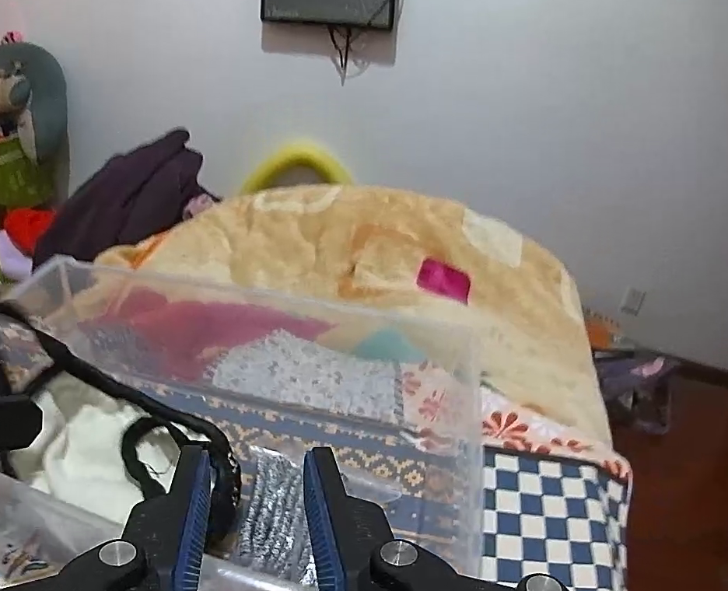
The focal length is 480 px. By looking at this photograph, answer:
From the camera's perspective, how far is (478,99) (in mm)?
1388

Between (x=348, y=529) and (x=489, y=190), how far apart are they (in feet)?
5.080

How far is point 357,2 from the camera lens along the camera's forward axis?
47.93 inches

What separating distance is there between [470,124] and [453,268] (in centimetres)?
86.2

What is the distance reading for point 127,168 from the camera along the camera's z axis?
86.3 centimetres

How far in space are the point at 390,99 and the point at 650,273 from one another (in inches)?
43.66

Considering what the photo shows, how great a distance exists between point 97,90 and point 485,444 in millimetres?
1728

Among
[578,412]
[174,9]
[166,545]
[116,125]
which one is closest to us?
[166,545]

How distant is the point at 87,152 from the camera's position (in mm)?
1534

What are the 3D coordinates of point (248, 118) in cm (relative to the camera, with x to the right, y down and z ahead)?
(-35.1, -58.5, 147.1)

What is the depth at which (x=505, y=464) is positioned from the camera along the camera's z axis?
0.875ft

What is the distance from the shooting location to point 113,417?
22.5cm

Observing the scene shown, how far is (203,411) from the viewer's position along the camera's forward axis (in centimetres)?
26.6

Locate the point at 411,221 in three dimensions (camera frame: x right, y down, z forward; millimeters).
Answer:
(81, -121, 786)

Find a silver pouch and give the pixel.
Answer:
(269, 508)

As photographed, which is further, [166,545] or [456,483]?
[456,483]

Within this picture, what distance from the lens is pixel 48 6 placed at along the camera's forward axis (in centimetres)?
126.0

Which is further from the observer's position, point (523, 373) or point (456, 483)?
point (523, 373)
